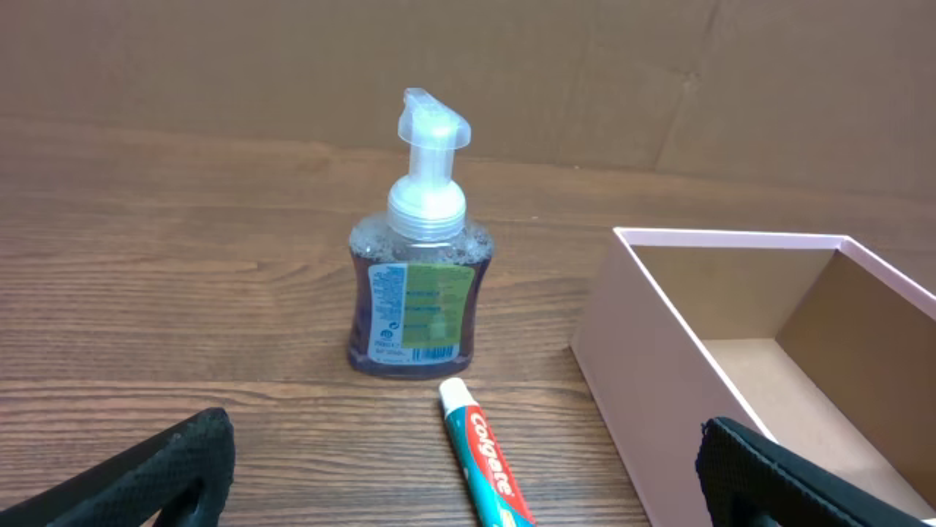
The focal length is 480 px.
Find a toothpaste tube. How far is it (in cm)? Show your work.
Location: (486, 472)
Edge pixels: (461, 467), (501, 448)
Apparent size = √((501 − 461)² + (467 − 448)²) = 44 px
Physical size ≈ 2.3 cm
Depth = focal length × physical size ÷ apparent size = 480 × 2.3 ÷ 44 = 25.1 cm
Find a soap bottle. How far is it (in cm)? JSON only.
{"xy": [417, 278], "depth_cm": 25.4}
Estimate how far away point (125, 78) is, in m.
0.514
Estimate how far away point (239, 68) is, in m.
0.521
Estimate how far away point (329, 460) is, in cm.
25.6
